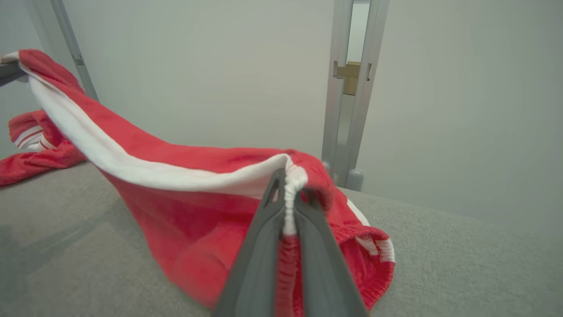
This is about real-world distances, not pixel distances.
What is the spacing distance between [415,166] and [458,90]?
0.184m

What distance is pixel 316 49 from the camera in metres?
0.487

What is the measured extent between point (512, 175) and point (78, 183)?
808 millimetres

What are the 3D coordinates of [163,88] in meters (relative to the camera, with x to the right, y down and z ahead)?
(-0.383, -0.223, 0.703)

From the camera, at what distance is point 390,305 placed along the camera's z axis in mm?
174

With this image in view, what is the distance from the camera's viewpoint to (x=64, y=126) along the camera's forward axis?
0.537 feet

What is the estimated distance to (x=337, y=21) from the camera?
1.474 ft

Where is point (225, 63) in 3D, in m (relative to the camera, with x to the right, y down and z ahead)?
(-0.149, -0.253, 0.582)

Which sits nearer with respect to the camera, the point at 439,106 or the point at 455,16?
the point at 455,16

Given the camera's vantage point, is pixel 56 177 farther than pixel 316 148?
No

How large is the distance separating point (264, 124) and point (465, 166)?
49.7 centimetres

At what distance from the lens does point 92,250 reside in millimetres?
211

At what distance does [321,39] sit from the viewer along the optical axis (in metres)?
0.474

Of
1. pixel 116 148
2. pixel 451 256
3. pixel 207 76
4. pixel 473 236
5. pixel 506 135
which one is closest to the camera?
pixel 116 148

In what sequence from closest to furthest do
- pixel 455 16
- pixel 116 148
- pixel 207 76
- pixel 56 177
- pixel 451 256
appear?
1. pixel 116 148
2. pixel 451 256
3. pixel 56 177
4. pixel 455 16
5. pixel 207 76

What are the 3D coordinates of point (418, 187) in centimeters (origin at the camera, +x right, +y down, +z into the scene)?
(34.6, 7.6, 53.7)

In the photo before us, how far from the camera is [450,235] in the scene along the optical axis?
0.245 meters

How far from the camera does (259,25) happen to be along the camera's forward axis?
506mm

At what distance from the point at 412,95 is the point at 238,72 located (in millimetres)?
423

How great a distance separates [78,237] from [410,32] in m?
0.598

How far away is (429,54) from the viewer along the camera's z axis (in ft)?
1.349

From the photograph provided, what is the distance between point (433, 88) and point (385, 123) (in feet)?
0.365

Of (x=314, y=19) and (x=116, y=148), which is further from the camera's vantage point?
(x=314, y=19)
